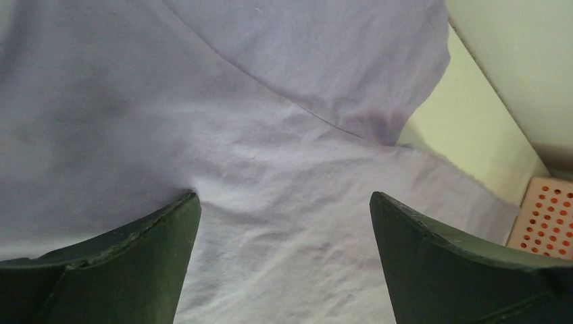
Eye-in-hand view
Q: Assess if the lavender cloth at (284,154) is at a larger distance from the camera than the point at (11,135).
A: Yes.
Q: I want to know how far the point at (282,231) is from the camera.
A: I'd estimate 194 mm.
Q: Where along the depth axis is the point at (94,52), counting from the camera?
A: Around 112 mm.
Q: between the point at (449,276) and the point at (411,100) which is further from camera
A: The point at (411,100) is further.
Q: distance from camera to the point at (355,154)?
A: Estimated at 216 mm.
Q: Please tell me the depth of the point at (455,244) as seen from the camera.
A: Around 80 mm.
